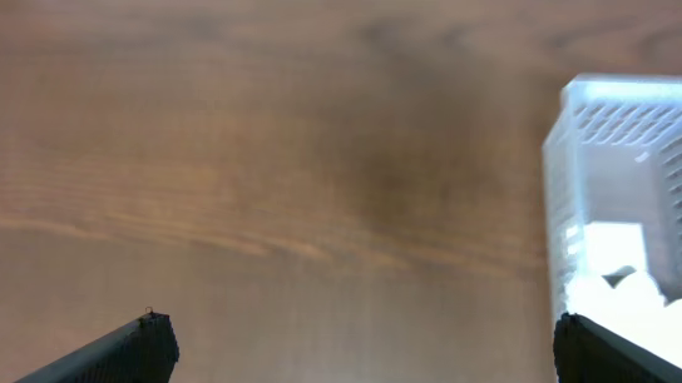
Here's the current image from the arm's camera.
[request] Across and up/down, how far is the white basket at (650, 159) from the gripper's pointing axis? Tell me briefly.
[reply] Move 27.4 centimeters to the right and 6.8 centimeters down.
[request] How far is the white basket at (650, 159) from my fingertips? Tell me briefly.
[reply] 40.5 centimeters from the fingertips.
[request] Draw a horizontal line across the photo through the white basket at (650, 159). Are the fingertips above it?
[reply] No.
